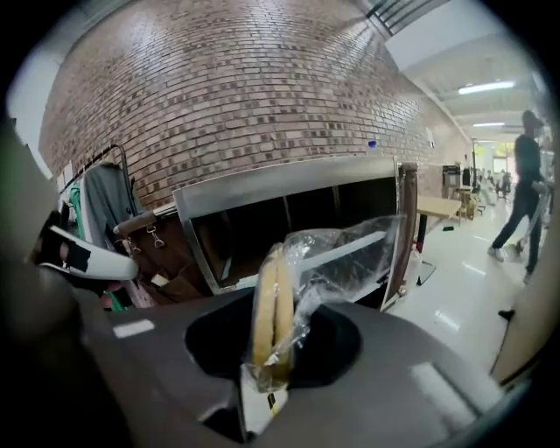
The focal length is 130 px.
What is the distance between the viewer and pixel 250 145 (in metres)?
0.747

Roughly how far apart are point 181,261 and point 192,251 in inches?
3.04

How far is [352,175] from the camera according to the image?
1.182ft

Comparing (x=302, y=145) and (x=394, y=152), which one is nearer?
(x=302, y=145)

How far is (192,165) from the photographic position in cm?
69.1

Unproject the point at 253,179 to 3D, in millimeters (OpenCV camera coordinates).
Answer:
(-63, -101, 297)

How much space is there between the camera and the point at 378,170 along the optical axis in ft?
1.251

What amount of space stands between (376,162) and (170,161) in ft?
3.537

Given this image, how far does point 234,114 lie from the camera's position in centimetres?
67.4

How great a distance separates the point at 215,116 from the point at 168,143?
34.7 cm

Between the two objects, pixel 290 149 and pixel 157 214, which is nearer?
pixel 157 214

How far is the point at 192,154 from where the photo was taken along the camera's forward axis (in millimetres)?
673

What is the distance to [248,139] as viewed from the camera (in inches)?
28.88

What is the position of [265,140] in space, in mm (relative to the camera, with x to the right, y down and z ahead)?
(-92, -527, 759)

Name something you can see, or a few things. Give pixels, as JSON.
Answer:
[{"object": "person", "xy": [523, 189]}, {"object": "slipper", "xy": [273, 301]}]

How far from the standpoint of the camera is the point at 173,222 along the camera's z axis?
30.1cm

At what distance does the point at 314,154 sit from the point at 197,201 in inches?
33.01

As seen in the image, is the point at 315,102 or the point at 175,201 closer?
the point at 175,201
